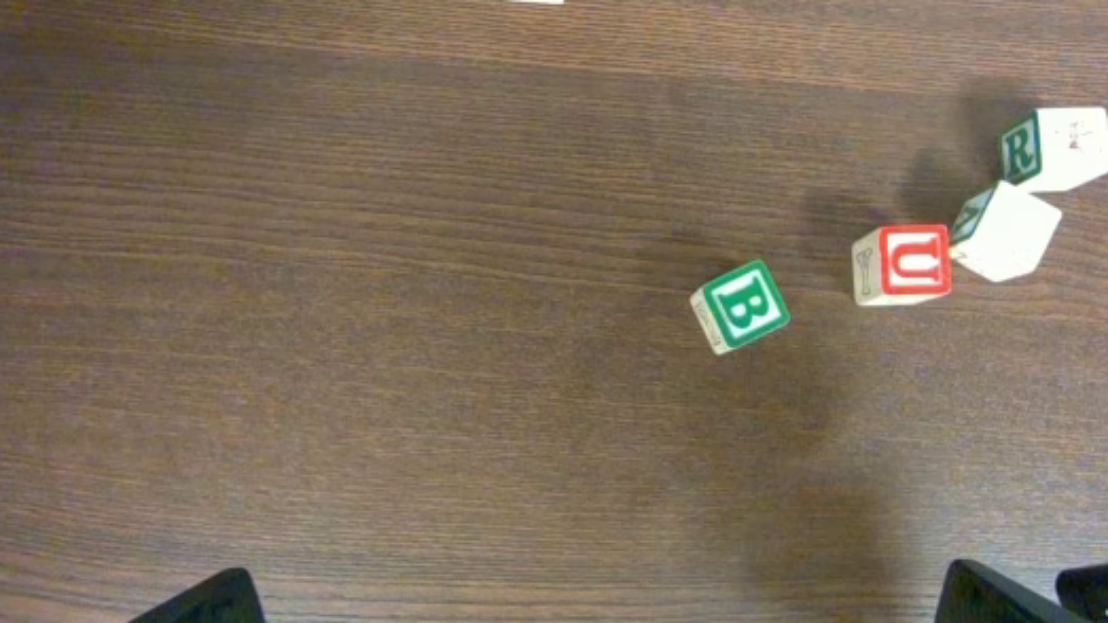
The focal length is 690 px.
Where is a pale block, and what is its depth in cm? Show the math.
Location: (1007, 223)
Opposite edges: (981, 274), (1022, 192)
Size in pixels = √((1022 − 981)² + (274 − 192)²) = 92 px
Real size ≈ 3.8 cm
Depth = focal length × real size ÷ size in pixels = 690 × 3.8 ÷ 92 = 28.5 cm
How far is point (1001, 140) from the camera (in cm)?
33.2
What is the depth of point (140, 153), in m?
0.323
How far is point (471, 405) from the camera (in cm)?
31.7
